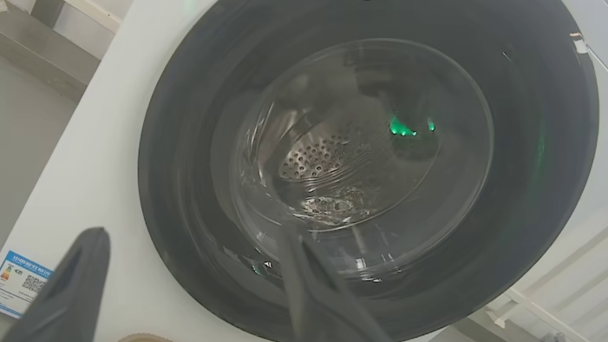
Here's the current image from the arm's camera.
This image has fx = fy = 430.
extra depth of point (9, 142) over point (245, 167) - 279 mm
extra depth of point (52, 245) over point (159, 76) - 69 mm
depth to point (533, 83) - 453 mm
